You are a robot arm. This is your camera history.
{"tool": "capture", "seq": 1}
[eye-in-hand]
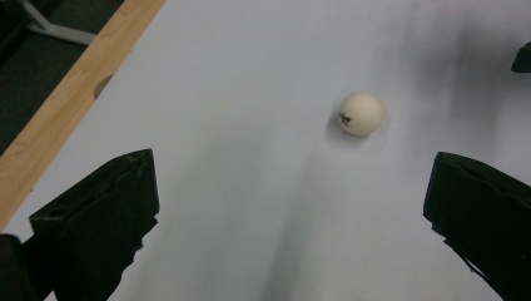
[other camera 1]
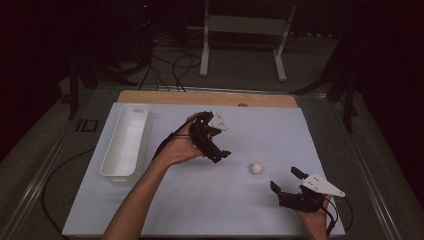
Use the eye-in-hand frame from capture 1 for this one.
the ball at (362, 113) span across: 0.039 metres
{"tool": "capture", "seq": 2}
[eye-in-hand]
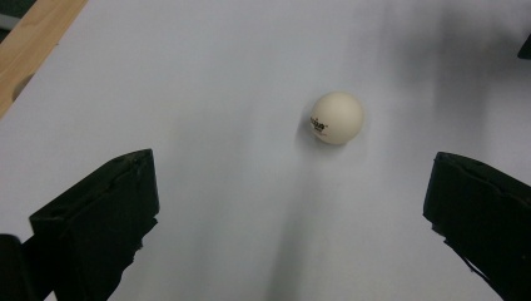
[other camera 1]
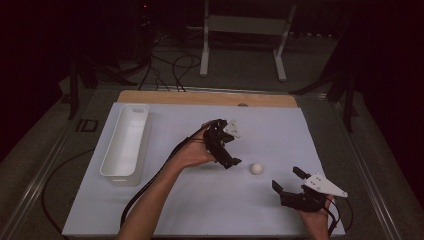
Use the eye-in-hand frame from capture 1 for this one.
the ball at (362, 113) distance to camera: 0.234 metres
